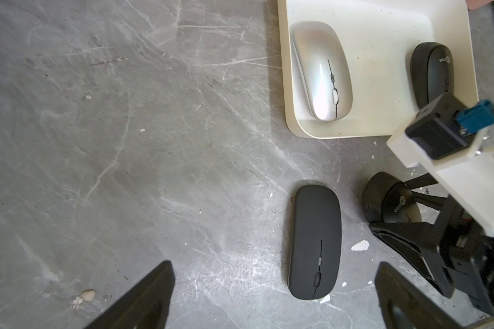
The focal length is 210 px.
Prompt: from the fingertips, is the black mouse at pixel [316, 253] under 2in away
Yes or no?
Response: no

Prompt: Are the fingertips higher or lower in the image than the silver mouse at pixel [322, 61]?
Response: The fingertips are lower in the image.

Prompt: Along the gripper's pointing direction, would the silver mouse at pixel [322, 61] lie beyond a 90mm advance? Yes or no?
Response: yes

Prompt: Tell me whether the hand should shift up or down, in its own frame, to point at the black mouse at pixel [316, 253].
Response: Move down.

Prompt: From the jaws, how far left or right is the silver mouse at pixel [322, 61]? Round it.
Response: About 6cm right, I think.

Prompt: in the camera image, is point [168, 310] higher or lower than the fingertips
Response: Point [168, 310] is lower in the camera image.

